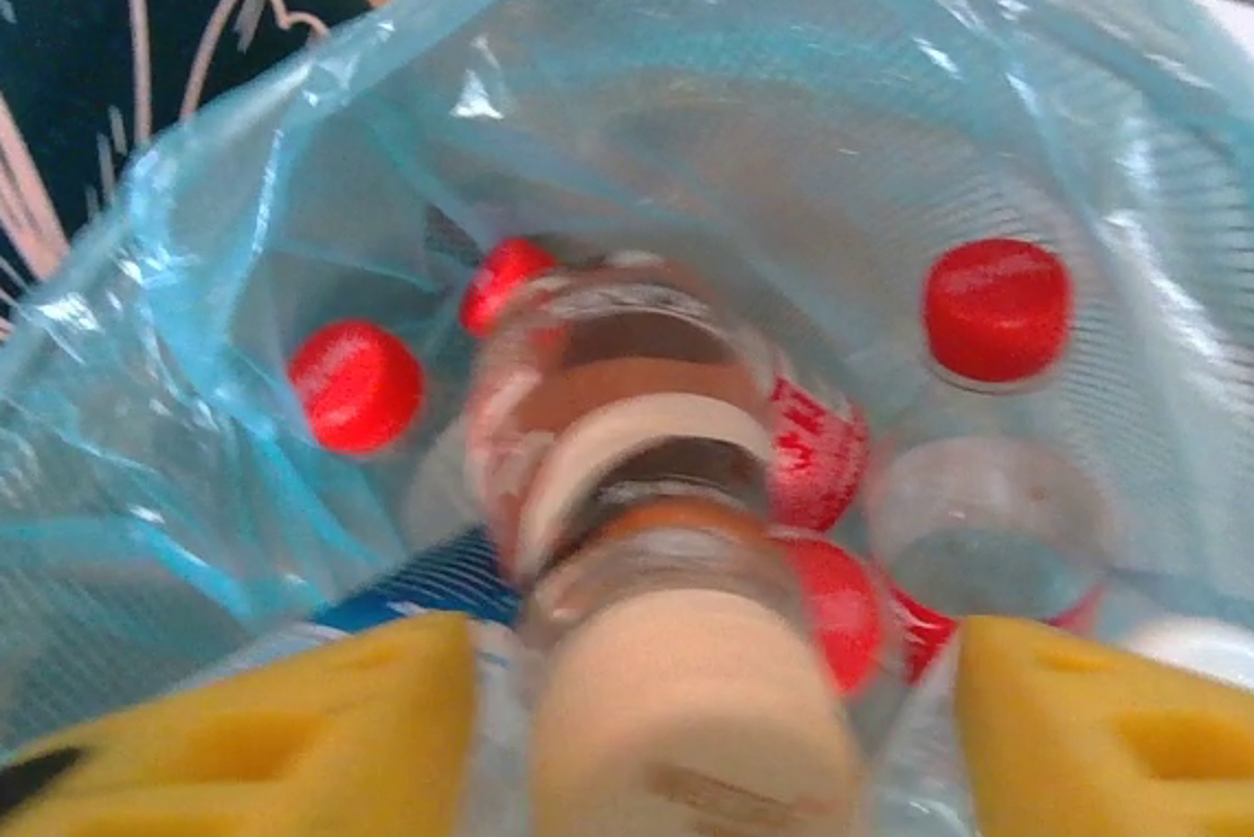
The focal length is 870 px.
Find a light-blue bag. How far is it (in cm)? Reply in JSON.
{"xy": [725, 40], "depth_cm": 18.2}
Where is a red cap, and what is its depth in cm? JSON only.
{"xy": [359, 381], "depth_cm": 19.9}
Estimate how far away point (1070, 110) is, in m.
0.14
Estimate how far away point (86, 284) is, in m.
0.17
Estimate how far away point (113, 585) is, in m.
0.18
